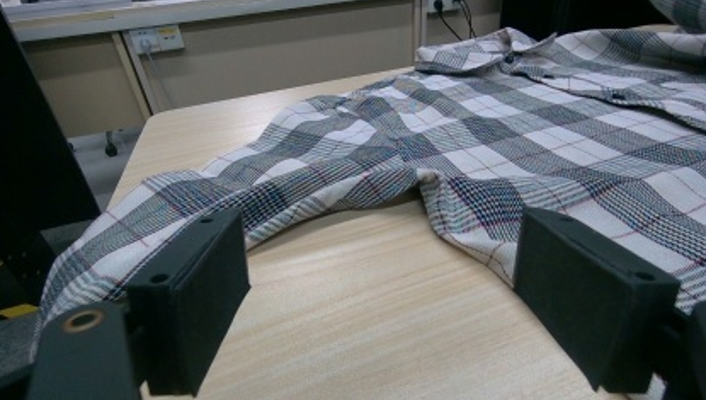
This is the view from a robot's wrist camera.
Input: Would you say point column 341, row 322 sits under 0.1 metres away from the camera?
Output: No
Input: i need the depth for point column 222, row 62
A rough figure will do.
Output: Close to 146 centimetres.
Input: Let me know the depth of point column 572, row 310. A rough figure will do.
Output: Around 8 centimetres.
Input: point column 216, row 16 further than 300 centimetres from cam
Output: No
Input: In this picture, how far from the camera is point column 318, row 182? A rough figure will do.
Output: 23 centimetres from the camera.
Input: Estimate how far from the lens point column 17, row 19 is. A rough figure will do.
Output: It's roughly 122 centimetres from the lens.
